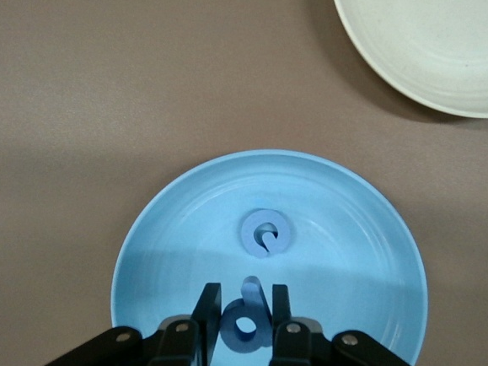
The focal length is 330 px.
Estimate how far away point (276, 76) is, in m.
0.221
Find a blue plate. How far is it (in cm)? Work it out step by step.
Position in the image: (349, 265)
Edge pixels: (128, 234), (422, 265)
Apparent size = sqrt((422 - 128)**2 + (265 - 234)**2) = 296 px
Real size ~ 18.3 cm
Distance = focal length * real size / apparent size = 330 * 18.3 / 296 = 20.4 cm
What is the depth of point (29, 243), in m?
0.228
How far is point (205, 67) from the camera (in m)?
0.220
